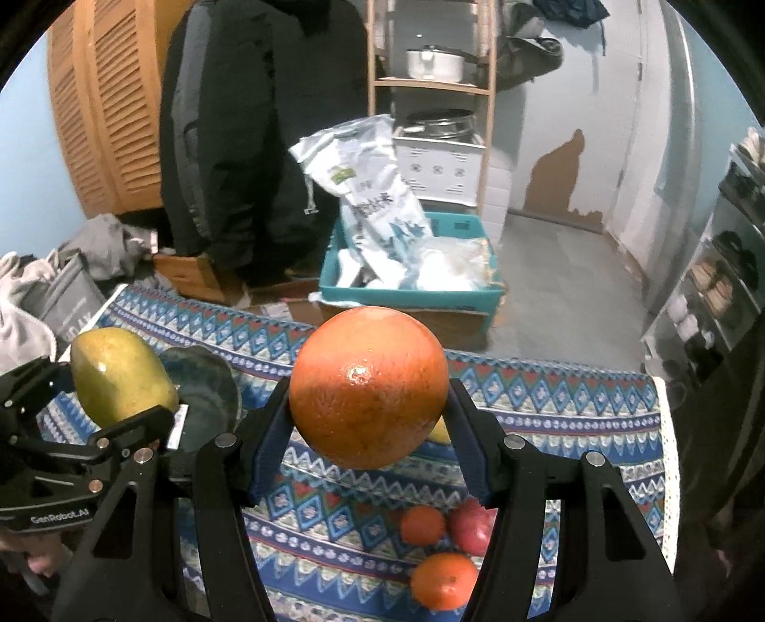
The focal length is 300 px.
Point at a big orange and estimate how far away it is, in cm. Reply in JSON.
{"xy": [370, 376], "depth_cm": 8.5}
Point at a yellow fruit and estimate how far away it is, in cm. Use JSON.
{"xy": [120, 379], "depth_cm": 11.1}
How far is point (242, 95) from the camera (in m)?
0.42
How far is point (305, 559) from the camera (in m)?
0.22
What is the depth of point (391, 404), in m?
0.08
